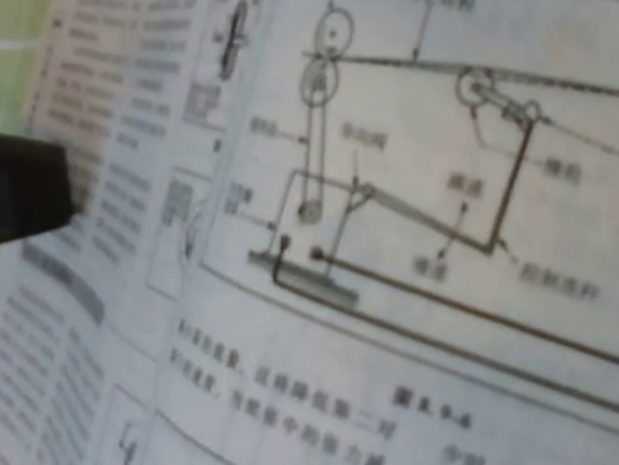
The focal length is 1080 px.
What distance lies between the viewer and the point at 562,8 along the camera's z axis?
166mm

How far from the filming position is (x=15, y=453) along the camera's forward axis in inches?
12.82

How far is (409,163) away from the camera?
0.583ft

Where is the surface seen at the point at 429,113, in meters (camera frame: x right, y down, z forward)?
(0.020, -0.020, 0.177)

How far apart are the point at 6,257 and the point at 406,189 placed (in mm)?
213

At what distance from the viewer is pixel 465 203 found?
6.70 inches

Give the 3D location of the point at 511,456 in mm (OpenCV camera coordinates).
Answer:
(30, 34, 159)

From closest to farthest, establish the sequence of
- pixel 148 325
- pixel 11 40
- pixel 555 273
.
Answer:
pixel 555 273, pixel 148 325, pixel 11 40

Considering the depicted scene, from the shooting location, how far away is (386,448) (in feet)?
0.562

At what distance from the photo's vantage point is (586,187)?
0.159 m

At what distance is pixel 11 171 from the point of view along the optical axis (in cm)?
30.2

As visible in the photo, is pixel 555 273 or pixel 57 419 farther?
pixel 57 419

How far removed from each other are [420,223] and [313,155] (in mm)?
28

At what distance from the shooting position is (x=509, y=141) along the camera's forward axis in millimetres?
167

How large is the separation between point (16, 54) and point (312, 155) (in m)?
0.262

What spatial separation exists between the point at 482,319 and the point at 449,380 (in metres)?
0.011

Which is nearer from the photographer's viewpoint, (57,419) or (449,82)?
(449,82)

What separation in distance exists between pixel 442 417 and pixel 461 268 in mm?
24

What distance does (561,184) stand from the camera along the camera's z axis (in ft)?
0.530

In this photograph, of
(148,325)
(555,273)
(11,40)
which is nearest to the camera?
(555,273)

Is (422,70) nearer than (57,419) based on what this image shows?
Yes

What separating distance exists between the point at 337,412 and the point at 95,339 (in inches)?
4.88

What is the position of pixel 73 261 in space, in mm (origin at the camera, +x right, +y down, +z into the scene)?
(-66, 8, 311)
